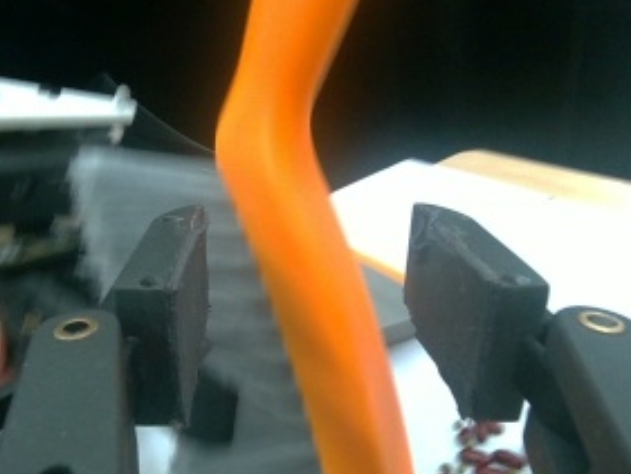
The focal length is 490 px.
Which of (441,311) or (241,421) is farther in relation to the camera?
(241,421)

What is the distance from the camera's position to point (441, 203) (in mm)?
520

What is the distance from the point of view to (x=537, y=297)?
7.8 cm

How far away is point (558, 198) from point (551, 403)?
463mm

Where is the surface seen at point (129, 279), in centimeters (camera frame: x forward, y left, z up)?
(7.4, 2.9, -0.7)

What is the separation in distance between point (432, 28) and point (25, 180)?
1413 millimetres

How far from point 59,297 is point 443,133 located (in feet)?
4.884

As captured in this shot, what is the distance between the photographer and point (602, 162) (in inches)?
56.20

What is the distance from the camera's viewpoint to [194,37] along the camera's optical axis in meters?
0.992

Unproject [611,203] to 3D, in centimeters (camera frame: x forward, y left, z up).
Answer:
(49.0, -28.1, 3.2)

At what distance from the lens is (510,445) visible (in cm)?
26.6

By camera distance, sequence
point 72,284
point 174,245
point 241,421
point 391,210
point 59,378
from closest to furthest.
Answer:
point 59,378
point 174,245
point 241,421
point 72,284
point 391,210

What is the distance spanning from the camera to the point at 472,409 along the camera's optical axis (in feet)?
0.281

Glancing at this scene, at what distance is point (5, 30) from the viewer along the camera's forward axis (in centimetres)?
79.1

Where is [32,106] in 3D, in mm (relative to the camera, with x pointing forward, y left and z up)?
(172, 105, 48)

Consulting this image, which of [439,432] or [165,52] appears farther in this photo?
[165,52]

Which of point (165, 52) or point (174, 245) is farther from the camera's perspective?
point (165, 52)

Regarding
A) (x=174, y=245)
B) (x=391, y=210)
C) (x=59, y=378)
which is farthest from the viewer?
(x=391, y=210)

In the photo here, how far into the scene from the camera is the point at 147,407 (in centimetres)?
7.9

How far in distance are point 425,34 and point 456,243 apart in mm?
1461

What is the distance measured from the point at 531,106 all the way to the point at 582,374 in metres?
1.507

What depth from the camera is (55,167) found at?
17.7 cm

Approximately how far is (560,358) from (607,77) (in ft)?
4.891
